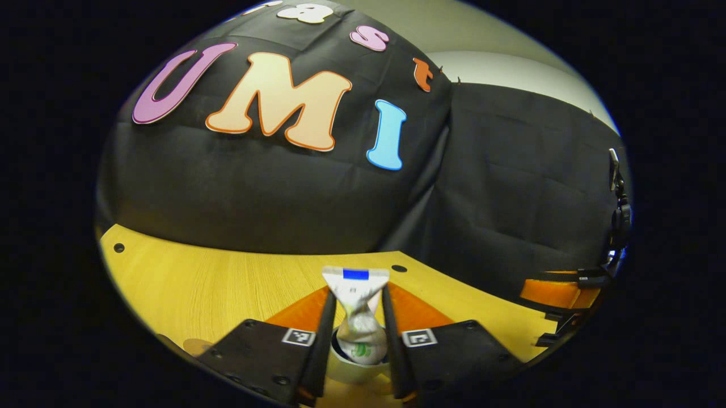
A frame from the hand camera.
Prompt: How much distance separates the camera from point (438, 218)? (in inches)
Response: Approximately 29.2 in.

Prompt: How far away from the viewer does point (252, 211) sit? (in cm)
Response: The camera is 36.8 cm from point (252, 211).

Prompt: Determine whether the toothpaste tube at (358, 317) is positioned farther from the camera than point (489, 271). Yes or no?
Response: No

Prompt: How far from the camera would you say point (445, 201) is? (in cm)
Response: Maybe 72.3 cm.

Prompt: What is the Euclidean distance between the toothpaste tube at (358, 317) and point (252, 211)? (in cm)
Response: I get 38.1 cm.

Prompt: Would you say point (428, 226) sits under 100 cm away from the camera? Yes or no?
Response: Yes

